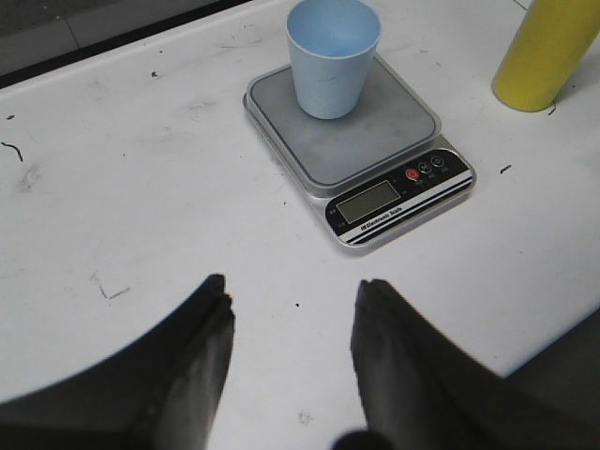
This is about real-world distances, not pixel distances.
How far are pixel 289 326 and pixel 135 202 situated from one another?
17.9cm

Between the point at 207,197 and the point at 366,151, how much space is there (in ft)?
0.489

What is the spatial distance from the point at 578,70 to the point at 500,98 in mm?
111

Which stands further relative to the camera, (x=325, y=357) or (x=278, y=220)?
(x=278, y=220)

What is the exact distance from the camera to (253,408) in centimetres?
32.9

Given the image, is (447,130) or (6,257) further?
(447,130)

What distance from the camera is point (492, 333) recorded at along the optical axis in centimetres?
36.0

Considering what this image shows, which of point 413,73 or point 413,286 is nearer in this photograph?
point 413,286

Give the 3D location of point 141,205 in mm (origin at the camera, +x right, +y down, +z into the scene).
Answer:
(-143, 1, 414)

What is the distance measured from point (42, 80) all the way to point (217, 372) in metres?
0.493

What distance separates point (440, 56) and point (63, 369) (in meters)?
0.476

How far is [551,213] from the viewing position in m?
0.418

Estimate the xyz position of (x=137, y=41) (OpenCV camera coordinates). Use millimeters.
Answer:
(-185, -184, 525)

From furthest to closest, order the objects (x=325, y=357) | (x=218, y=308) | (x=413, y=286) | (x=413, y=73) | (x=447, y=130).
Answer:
(x=413, y=73) > (x=447, y=130) > (x=413, y=286) > (x=325, y=357) > (x=218, y=308)

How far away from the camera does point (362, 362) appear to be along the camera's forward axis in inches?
4.61

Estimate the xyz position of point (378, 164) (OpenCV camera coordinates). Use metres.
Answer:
(0.068, -0.034, 0.400)

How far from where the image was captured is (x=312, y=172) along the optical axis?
39.2 centimetres

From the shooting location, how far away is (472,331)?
0.360 m

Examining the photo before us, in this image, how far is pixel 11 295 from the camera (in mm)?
369

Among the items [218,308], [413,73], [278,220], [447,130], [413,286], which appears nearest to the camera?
[218,308]

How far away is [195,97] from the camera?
0.483 metres

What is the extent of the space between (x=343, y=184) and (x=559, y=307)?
19.9 centimetres

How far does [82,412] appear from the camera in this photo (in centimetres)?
6.2
